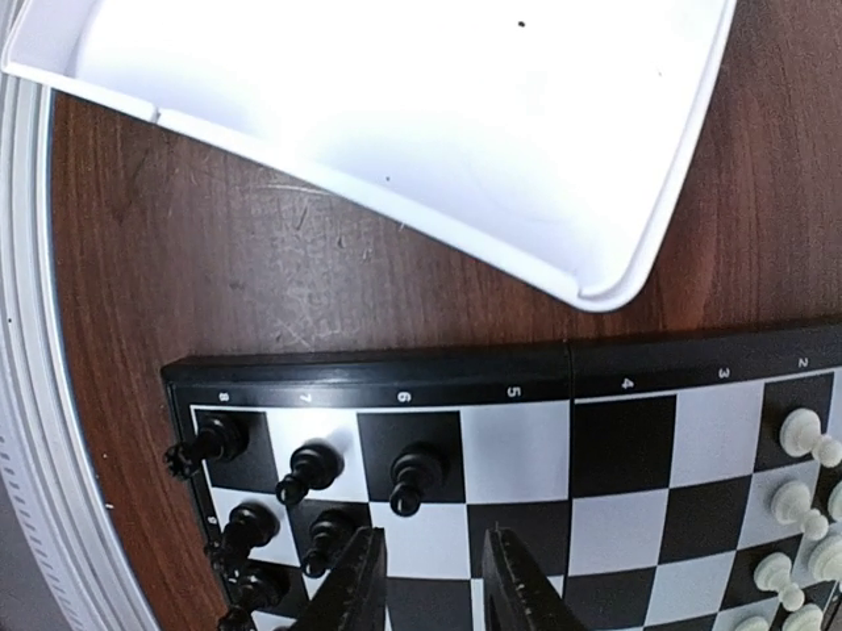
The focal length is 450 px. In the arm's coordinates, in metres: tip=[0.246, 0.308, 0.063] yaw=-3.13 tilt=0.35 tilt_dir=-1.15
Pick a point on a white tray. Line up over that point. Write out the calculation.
White tray: pixel (524, 132)
Going straight down, the gripper lands at: (452, 481)
Offset right in the image ≈ 0.023 m
Offset up in the image ≈ 0.105 m
Image right, in the arm's axes = (cos(yaw), sin(yaw)) = (cos(-3.13), sin(-3.13)) = (-1.000, -0.012)
Image up, in the arm's axes = (-sin(yaw), cos(yaw)) = (0.012, -1.000)
Move = offset right * image right + offset up * image up = 0.023 * (-1.000, -0.012) + 0.105 * (0.012, -1.000) = (-0.022, -0.105) m
New position = tip + move = (0.246, 0.308) + (-0.022, -0.105) = (0.224, 0.203) m
Length of the move = sqrt((-0.022)^2 + (-0.105)^2) = 0.107 m
Lined up to begin with (within 0.02 m)? 0.107 >= 0.02, so no
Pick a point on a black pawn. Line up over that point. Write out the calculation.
Black pawn: pixel (419, 469)
Going straight down, the gripper lands at: (452, 481)
Offset right in the image ≈ -0.009 m
Offset up in the image ≈ 0.006 m
Image right, in the arm's axes = (cos(yaw), sin(yaw)) = (cos(-3.13), sin(-3.13)) = (-1.000, -0.012)
Image up, in the arm's axes = (-sin(yaw), cos(yaw)) = (0.012, -1.000)
Move = offset right * image right + offset up * image up = -0.009 * (-1.000, -0.012) + 0.006 * (0.012, -1.000) = (0.009, -0.006) m
New position = tip + move = (0.246, 0.308) + (0.009, -0.006) = (0.255, 0.302) m
Length of the move = sqrt(0.009^2 + (-0.006)^2) = 0.011 m
Lined up to begin with (within 0.02 m)? 0.011 < 0.02, so yes
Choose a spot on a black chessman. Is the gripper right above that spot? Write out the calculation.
Black chessman: pixel (220, 441)
Going straight down, the gripper lands at: (452, 481)
Offset right in the image ≈ -0.075 m
Offset up in the image ≈ 0.010 m
Image right, in the arm's axes = (cos(yaw), sin(yaw)) = (cos(-3.13), sin(-3.13)) = (-1.000, -0.012)
Image up, in the arm's axes = (-sin(yaw), cos(yaw)) = (0.012, -1.000)
Move = offset right * image right + offset up * image up = -0.075 * (-1.000, -0.012) + 0.010 * (0.012, -1.000) = (0.075, -0.009) m
New position = tip + move = (0.246, 0.308) + (0.075, -0.009) = (0.321, 0.299) m
Length of the move = sqrt(0.075^2 + (-0.009)^2) = 0.076 m
Lined up (within 0.02 m)? 0.076 >= 0.02, so no
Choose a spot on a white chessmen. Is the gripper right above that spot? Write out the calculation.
White chessmen: pixel (803, 437)
Going straight down, the gripper lands at: (452, 481)
Offset right in the image ≈ 0.116 m
Offset up in the image ≈ 0.011 m
Image right, in the arm's axes = (cos(yaw), sin(yaw)) = (cos(-3.13), sin(-3.13)) = (-1.000, -0.012)
Image up, in the arm's axes = (-sin(yaw), cos(yaw)) = (0.012, -1.000)
Move = offset right * image right + offset up * image up = 0.116 * (-1.000, -0.012) + 0.011 * (0.012, -1.000) = (-0.116, -0.012) m
New position = tip + move = (0.246, 0.308) + (-0.116, -0.012) = (0.130, 0.296) m
Length of the move = sqrt((-0.116)^2 + (-0.012)^2) = 0.117 m
Lined up (within 0.02 m)? 0.117 >= 0.02, so no
